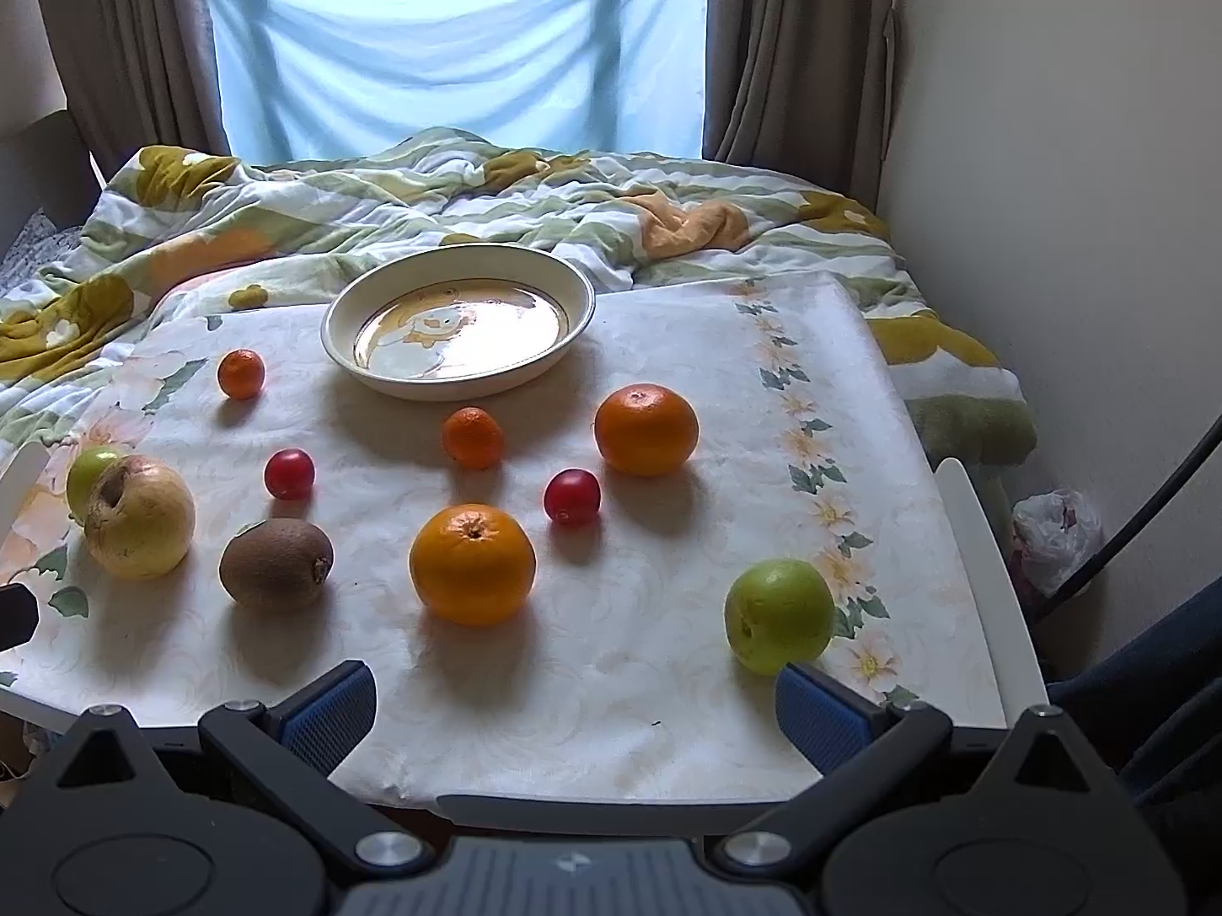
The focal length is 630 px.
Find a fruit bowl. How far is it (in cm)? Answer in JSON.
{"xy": [461, 321], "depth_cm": 46.2}
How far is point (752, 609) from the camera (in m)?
0.261
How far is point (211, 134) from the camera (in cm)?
122.3
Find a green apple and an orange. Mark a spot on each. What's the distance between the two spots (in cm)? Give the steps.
Green apple: pixel (779, 606), depth ≈ 25.6 cm
Orange: pixel (470, 560), depth ≈ 27.1 cm
Difference across the image ≈ 13.4 cm
Depth difference = 27.1 - 25.6 = 1.5 cm
Straight-line distance = sqrt(difference across the image^2 + depth difference^2) = sqrt(13.4^2 + 1.5^2) = 13.5 cm
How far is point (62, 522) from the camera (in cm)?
34.1
